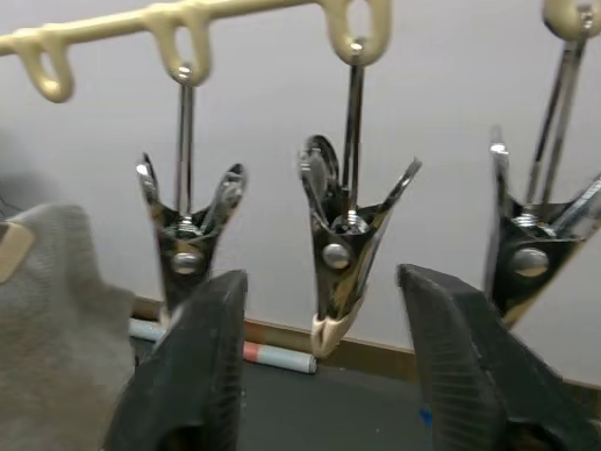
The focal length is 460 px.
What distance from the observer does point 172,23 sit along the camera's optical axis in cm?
15.6

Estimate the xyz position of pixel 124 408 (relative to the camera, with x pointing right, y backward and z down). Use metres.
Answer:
(-0.025, -0.063, 0.026)

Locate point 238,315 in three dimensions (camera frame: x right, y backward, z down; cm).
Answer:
(-1.2, -8.9, 1.8)

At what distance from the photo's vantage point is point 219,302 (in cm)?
8.3

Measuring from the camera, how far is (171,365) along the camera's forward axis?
0.221ft

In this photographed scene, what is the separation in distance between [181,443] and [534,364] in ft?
0.173

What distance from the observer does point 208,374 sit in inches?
2.58

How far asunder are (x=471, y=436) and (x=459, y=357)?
0.012m

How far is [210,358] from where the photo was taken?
68 mm

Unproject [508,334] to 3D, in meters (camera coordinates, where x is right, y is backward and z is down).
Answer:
(0.034, -0.074, 0.018)

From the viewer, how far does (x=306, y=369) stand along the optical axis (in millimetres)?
1095

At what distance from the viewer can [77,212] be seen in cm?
19.9

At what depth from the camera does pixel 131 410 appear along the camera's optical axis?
0.202 ft

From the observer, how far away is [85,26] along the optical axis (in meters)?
0.155
